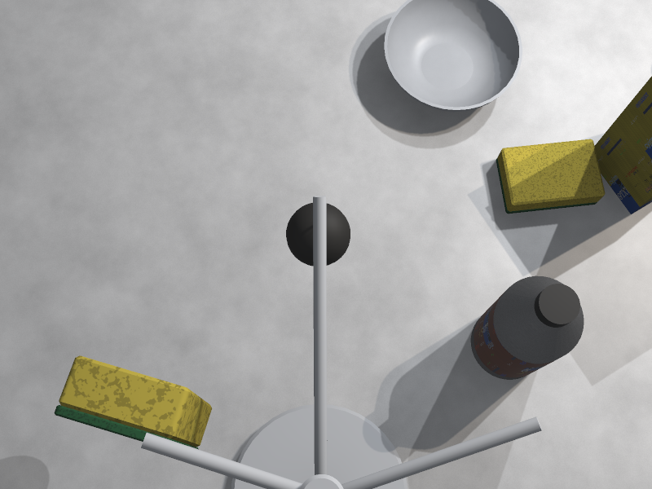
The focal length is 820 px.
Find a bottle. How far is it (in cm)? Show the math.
Position in the image: (527, 328)
Opposite edges: (506, 290), (546, 364)
Apparent size = √((546 - 506)² + (364 - 290)²) = 84 px
True size ≈ 6.4 cm
Distance = focal length · true size / apparent size = 820 · 6.4 / 84 = 62.5 cm
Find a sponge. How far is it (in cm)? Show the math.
Position in the image: (549, 176)
Opposite edges: (500, 181), (599, 170)
Apparent size = √((599 - 500)² + (181 - 170)²) = 100 px
True size ≈ 9.2 cm
Distance = focal length · true size / apparent size = 820 · 9.2 / 100 = 75.4 cm
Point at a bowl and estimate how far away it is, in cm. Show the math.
Position in the image: (453, 52)
Opposite edges: (385, 55), (522, 55)
Apparent size = 522 - 385 = 137 px
True size ≈ 13.1 cm
Distance = focal length · true size / apparent size = 820 · 13.1 / 137 = 78.4 cm
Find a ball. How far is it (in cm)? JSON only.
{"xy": [305, 234], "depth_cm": 48.5}
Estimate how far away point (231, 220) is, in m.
0.782
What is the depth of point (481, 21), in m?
0.824
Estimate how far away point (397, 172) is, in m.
0.798
